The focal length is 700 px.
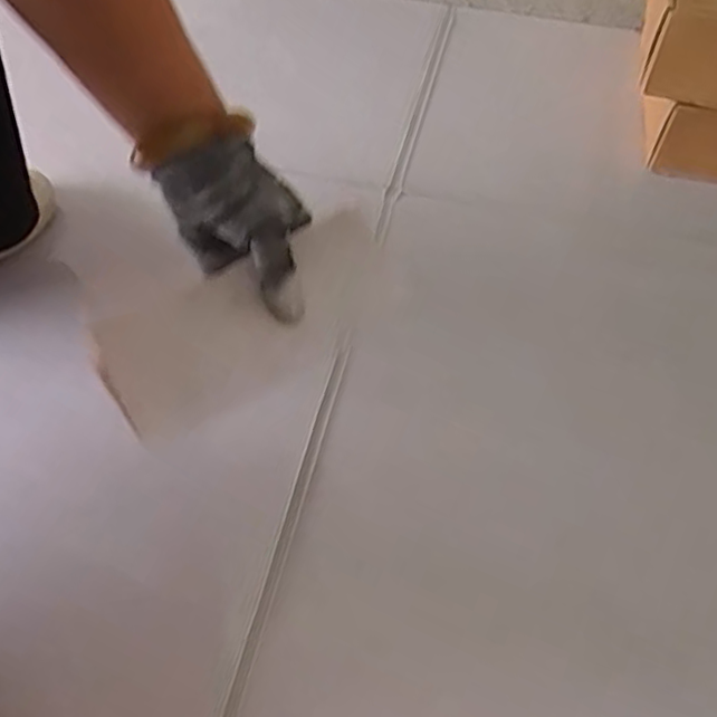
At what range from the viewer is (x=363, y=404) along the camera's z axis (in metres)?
0.613

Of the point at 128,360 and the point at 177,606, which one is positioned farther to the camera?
the point at 177,606

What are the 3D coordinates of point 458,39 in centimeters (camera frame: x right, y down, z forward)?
(13.4, -42.7, 94.3)

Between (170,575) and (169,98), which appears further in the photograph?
(170,575)

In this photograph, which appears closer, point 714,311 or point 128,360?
point 128,360

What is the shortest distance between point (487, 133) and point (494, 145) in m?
0.021

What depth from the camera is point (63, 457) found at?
1.888ft

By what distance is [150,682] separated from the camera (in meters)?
0.490

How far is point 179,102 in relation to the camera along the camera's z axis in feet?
1.244

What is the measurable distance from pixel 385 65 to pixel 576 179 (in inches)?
11.86

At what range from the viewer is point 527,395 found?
633 millimetres

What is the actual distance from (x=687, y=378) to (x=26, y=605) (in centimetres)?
57.4

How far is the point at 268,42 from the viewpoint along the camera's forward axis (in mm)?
906

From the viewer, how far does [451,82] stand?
0.988m

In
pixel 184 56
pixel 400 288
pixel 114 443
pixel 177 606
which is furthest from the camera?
pixel 400 288

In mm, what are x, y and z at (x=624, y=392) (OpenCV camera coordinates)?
(238, 30, 629)

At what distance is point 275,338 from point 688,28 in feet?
1.672

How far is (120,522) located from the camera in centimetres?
55.0

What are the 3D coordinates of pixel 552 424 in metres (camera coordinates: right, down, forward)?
(0.170, 0.058, 0.620)

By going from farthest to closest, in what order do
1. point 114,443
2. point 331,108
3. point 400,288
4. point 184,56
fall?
point 331,108, point 400,288, point 114,443, point 184,56

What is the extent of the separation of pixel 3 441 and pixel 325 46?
2.053 ft

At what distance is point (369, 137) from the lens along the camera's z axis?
882mm

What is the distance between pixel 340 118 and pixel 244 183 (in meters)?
0.540
